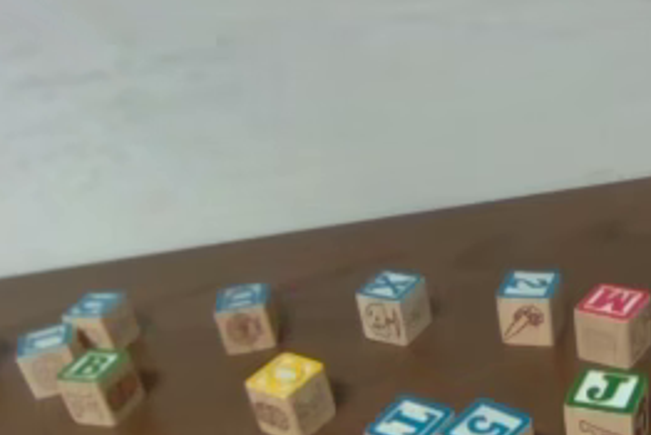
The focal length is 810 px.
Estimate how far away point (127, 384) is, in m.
0.443
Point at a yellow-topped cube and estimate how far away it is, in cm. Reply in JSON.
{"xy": [286, 386], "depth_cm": 38.9}
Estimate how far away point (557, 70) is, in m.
0.578
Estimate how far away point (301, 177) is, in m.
0.612
